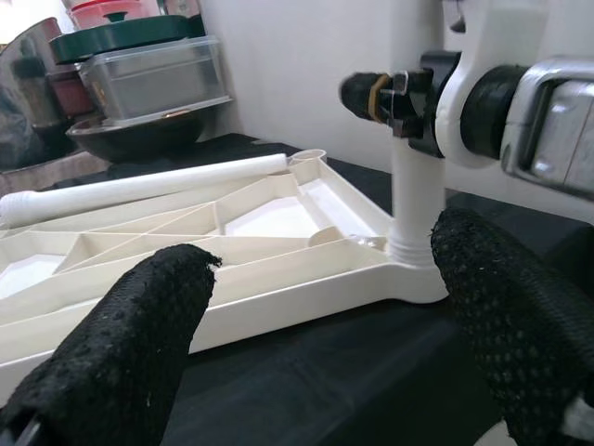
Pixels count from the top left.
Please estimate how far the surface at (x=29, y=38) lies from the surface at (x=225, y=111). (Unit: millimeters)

They're about 440mm apart.

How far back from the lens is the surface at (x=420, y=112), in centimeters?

21.6cm.

